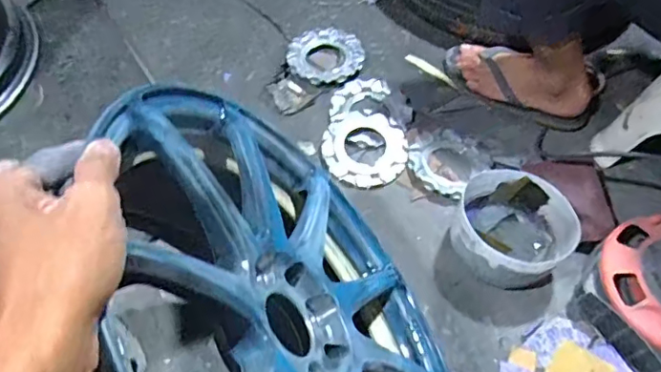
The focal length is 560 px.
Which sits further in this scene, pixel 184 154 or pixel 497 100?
pixel 497 100

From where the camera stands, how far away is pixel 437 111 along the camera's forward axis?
99.9cm

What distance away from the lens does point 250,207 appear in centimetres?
48.6

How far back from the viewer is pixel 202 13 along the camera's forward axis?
1.042 meters

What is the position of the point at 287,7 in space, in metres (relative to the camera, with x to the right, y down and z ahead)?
(-0.083, -0.343, 1.065)

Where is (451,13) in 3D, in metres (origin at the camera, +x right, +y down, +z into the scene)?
(0.213, -0.304, 0.982)

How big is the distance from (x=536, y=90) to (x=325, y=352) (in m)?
0.626

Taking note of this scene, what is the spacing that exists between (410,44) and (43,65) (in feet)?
2.104

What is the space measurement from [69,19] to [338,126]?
0.533 metres

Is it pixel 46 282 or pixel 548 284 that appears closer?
pixel 46 282

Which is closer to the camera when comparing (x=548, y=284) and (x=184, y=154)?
(x=184, y=154)

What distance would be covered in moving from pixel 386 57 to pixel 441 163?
0.251 meters

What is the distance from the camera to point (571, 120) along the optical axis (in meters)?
0.932

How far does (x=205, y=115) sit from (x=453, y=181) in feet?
1.541

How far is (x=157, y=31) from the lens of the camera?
3.318 feet

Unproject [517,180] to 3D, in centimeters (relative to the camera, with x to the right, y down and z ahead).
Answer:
(26.7, -0.8, 79.7)

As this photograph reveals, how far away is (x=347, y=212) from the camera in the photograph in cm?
64.4

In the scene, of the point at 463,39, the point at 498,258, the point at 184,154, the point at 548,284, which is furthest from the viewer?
the point at 463,39

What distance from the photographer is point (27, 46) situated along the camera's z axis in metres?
0.946

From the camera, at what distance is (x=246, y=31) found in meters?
1.023

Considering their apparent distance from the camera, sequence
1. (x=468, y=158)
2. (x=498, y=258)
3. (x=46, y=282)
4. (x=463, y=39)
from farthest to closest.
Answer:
(x=463, y=39) > (x=468, y=158) > (x=498, y=258) > (x=46, y=282)

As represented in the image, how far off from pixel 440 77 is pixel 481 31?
4.17 inches

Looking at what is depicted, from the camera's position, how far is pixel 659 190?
888mm
